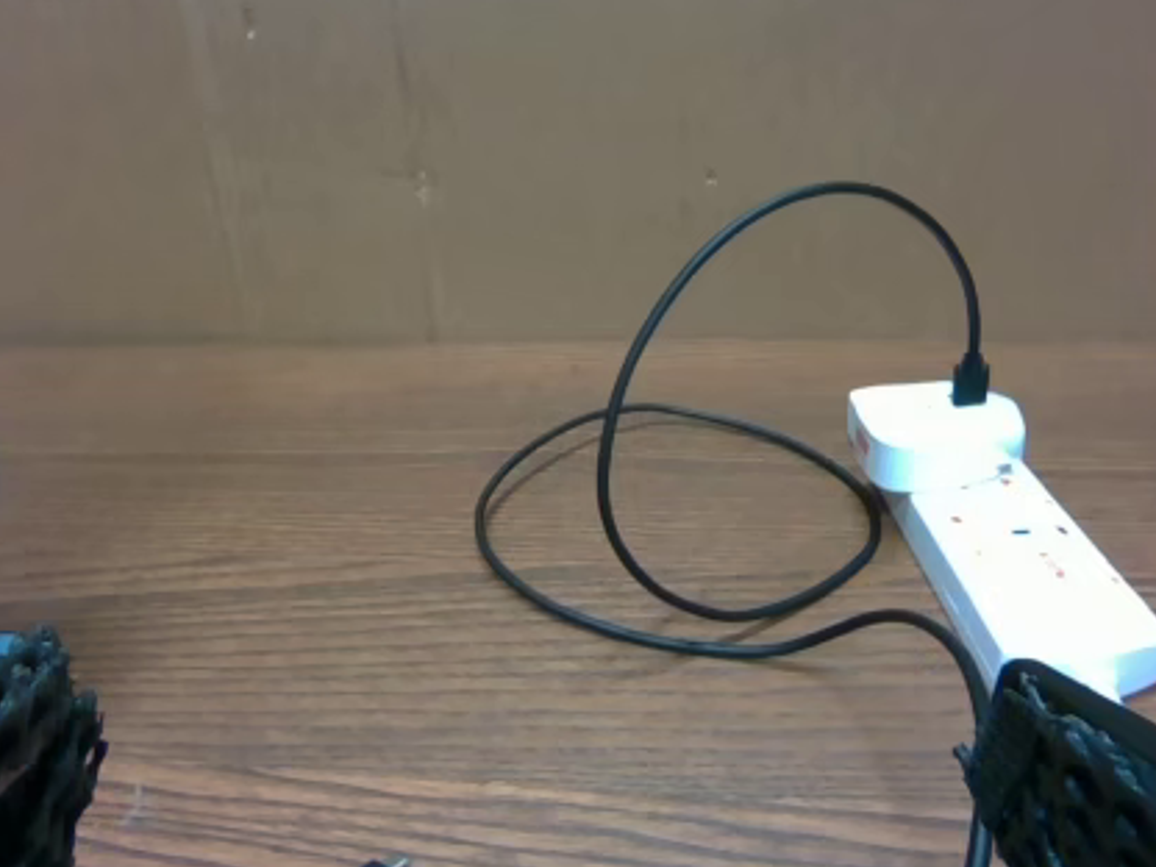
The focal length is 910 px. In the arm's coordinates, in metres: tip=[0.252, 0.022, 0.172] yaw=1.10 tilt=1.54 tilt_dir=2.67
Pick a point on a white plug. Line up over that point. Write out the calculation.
White plug: at (1043, 607)
Going straight down, the gripper lands: below the image
Offset right in the image ≈ 0.169 m
Offset up in the image ≈ 0.187 m
Image right, in the arm's axes = (cos(yaw), sin(yaw)) = (cos(1.10), sin(1.10)) = (0.454, 0.891)
Image up, in the arm's axes = (-sin(yaw), cos(yaw)) = (-0.891, 0.454)
Move = offset right × image right + offset up × image up = 0.169 × (0.454, 0.891) + 0.187 × (-0.891, 0.454) = (-0.090, 0.235) m
Goal = tip + move = (0.252, 0.022) + (-0.090, 0.235) = (0.162, 0.257) m
Distance to move = √((-0.090)² + 0.235²) = 0.252 m
Lined up to begin with (within 0.02 m)? 0.252 ≥ 0.02, so no
